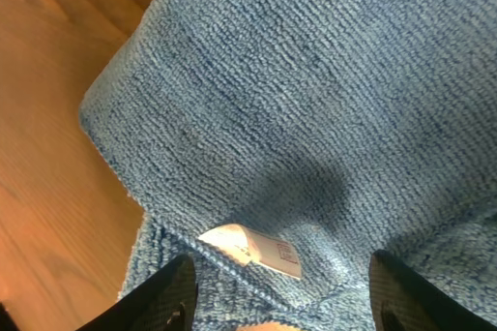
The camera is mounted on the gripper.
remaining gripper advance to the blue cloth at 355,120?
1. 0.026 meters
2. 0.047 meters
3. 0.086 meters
1
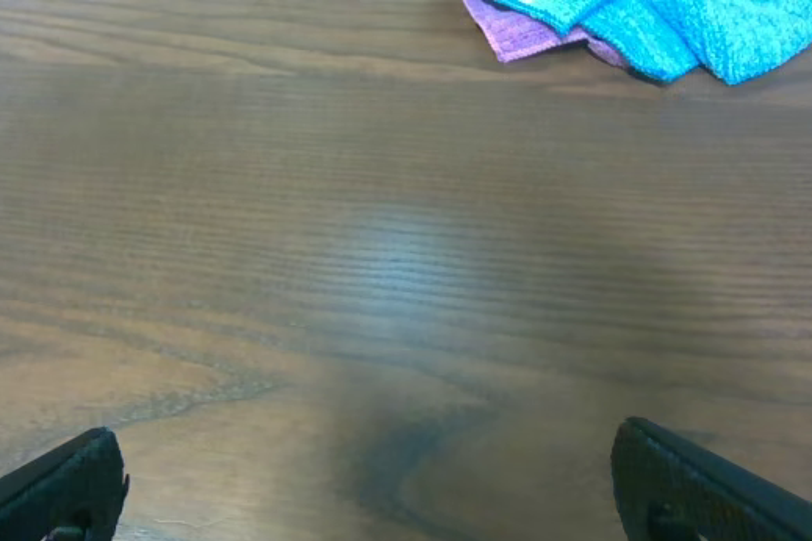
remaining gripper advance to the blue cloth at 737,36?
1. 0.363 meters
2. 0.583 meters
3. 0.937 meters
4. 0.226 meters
4
